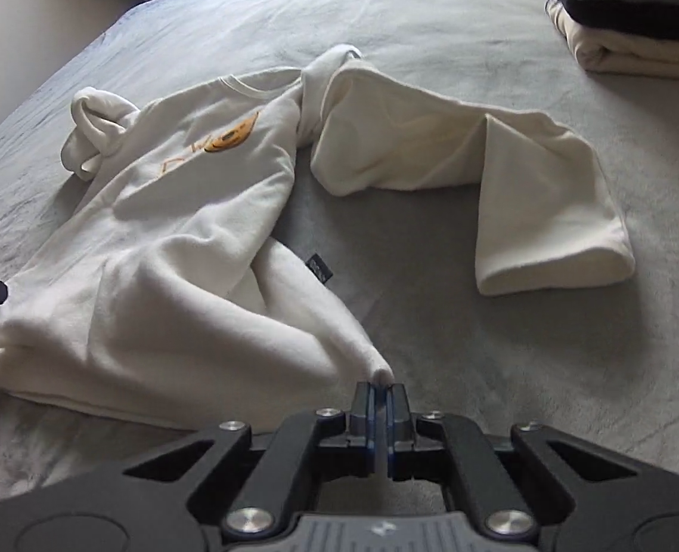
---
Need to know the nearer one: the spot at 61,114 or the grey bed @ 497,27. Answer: grey bed @ 497,27
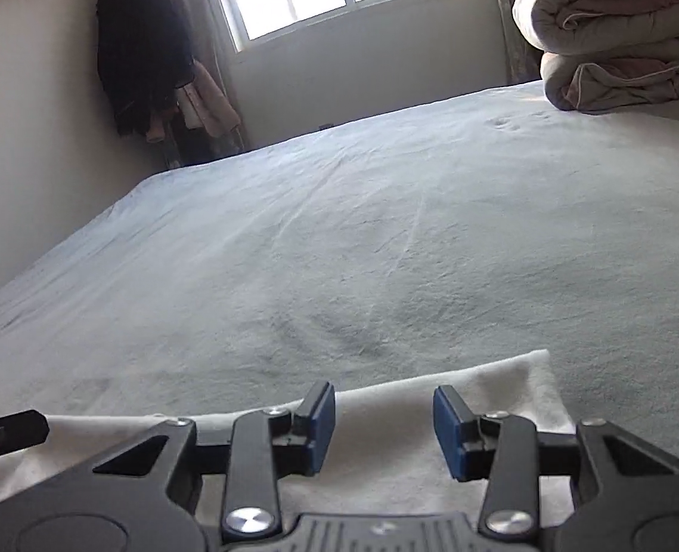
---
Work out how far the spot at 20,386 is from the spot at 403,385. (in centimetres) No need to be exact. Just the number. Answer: 46
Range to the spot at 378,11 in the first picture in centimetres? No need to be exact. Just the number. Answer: 57
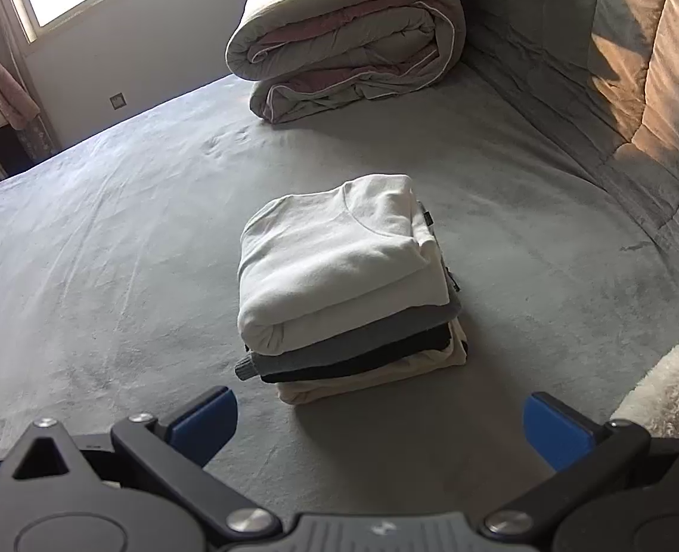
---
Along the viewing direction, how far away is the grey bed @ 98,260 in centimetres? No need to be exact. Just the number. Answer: 76
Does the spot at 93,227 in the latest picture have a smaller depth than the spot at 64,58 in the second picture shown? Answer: yes
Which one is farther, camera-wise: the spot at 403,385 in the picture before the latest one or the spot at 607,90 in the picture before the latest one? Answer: spot at 607,90 in the picture before the latest one
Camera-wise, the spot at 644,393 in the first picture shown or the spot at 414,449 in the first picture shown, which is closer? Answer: spot at 414,449 in the first picture shown
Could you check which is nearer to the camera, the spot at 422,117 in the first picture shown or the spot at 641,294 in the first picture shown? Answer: spot at 641,294 in the first picture shown
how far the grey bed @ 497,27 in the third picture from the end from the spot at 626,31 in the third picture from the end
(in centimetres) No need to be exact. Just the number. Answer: 18
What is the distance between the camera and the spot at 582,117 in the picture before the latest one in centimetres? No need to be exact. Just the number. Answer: 61
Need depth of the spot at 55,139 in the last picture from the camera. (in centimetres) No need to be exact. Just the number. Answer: 222
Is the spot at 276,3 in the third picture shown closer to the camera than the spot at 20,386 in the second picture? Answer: no
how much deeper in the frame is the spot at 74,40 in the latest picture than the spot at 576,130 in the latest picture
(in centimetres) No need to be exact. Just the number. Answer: 132
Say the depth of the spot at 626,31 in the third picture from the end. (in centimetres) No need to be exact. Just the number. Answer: 29
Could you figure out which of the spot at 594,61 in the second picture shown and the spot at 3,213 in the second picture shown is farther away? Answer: spot at 3,213 in the second picture shown
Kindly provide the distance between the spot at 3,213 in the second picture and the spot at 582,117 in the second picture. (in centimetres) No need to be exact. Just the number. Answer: 204
